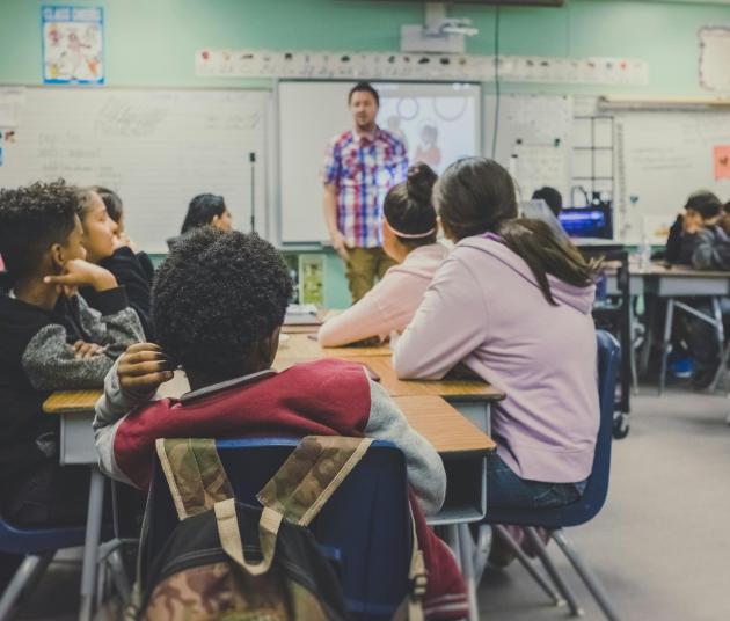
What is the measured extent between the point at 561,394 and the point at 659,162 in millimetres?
5162

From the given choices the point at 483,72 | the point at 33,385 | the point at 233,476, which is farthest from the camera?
the point at 483,72

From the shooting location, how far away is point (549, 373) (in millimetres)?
1979

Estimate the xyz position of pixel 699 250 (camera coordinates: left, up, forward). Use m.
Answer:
(-2.05, 0.37, 5.55)

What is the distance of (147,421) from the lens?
1.12m

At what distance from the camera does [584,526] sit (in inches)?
123

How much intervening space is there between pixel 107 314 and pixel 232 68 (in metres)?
4.21

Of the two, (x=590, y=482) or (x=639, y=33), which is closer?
(x=590, y=482)

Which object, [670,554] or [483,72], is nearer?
[670,554]

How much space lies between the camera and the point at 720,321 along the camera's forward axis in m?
5.48

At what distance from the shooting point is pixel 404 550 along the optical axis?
1.07 metres

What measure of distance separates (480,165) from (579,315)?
430mm

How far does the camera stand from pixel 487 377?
80.0 inches

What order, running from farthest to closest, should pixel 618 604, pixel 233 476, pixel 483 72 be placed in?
pixel 483 72 → pixel 618 604 → pixel 233 476

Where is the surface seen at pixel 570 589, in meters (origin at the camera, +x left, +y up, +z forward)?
(-0.57, -0.78, 2.52)

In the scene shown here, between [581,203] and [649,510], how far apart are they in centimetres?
359

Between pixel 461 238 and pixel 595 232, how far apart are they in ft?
9.67

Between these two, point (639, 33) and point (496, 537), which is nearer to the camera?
point (496, 537)

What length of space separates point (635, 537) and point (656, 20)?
4.81m

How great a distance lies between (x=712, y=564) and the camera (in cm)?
275

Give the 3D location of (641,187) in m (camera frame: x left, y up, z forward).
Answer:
(-2.04, 0.91, 6.66)

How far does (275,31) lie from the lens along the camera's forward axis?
609cm

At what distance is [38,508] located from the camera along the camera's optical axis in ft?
6.13
